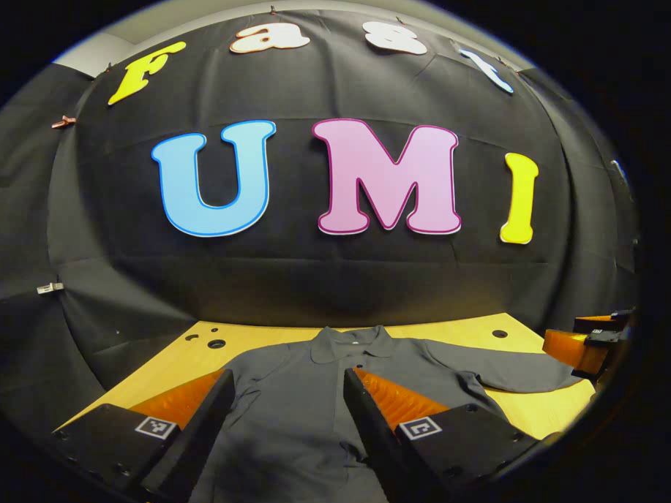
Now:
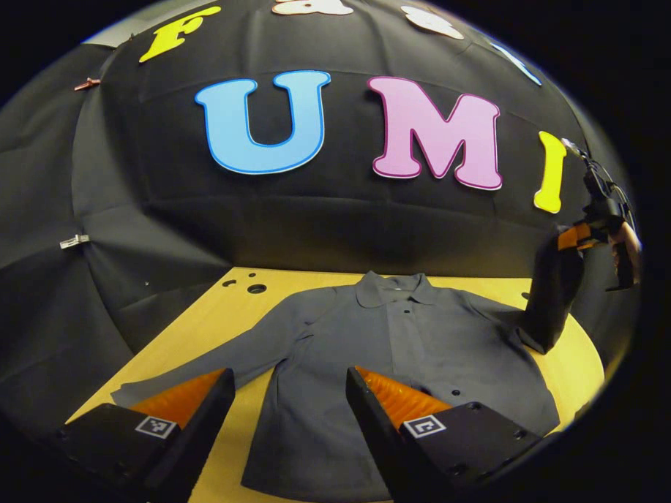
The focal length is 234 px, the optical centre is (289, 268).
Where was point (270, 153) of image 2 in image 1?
[219, 214]
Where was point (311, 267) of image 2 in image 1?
[269, 323]
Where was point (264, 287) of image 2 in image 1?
[223, 342]
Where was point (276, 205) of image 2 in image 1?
[229, 265]
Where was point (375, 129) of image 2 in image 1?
[321, 182]
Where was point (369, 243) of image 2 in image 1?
[323, 298]
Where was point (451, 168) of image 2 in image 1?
[402, 216]
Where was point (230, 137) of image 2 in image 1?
[182, 198]
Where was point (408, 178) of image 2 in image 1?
[356, 233]
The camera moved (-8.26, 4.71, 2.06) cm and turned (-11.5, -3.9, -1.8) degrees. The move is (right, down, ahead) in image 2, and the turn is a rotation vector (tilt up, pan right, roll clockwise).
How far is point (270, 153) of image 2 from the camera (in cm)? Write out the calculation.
In image 1: (219, 214)
Lens distortion: too large to triangulate
Depth by eye ≈ 48.9 cm
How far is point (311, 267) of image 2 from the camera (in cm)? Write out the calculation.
In image 1: (269, 323)
Lens distortion: too large to triangulate
Depth by eye ≈ 69.6 cm
